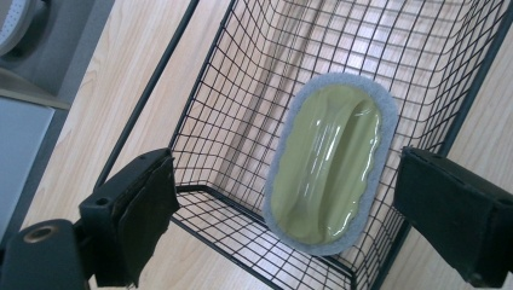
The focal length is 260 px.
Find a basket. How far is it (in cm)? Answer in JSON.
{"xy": [419, 45], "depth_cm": 19.9}
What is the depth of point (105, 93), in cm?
32.2
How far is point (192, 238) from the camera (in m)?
0.255
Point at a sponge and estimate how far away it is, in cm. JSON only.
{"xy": [339, 127], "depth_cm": 16.9}
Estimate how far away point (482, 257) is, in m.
0.063
